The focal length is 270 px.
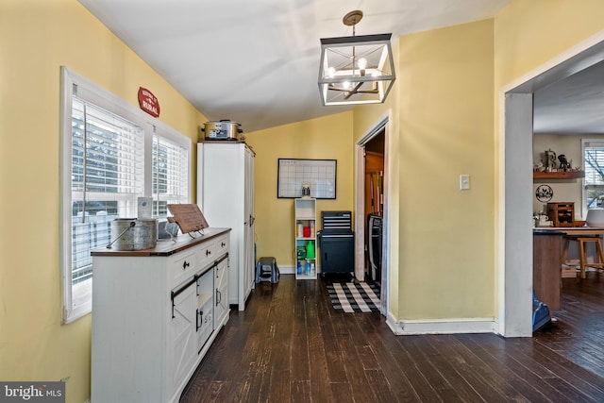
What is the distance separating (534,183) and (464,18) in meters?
3.84

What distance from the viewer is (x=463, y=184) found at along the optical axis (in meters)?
2.49

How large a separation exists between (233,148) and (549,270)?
11.5ft

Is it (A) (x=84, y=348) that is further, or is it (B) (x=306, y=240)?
(B) (x=306, y=240)

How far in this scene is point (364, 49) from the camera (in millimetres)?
2420

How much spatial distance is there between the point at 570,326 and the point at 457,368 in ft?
5.17

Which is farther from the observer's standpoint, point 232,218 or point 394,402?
point 232,218

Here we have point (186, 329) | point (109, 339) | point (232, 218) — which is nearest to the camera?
point (109, 339)

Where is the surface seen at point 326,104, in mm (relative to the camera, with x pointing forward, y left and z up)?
(1799, -158, 636)

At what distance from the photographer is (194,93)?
2.78 metres

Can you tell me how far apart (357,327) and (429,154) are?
1.75 metres

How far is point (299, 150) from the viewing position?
4.46 m

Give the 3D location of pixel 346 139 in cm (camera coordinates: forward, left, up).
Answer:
(452, -74, 102)

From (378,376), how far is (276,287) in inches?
83.3

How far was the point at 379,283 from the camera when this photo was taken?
395 centimetres

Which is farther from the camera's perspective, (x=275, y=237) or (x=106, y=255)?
(x=275, y=237)

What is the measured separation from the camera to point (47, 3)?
127 cm

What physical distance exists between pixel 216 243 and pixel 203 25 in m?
1.66

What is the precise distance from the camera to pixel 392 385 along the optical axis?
1790 millimetres

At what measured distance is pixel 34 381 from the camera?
124 cm

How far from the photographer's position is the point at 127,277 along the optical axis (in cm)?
152

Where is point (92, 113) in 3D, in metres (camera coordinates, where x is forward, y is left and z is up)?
(1.62, 1.23, 0.52)

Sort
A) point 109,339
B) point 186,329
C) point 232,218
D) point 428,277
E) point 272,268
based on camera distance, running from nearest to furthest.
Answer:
point 109,339 < point 186,329 < point 428,277 < point 232,218 < point 272,268
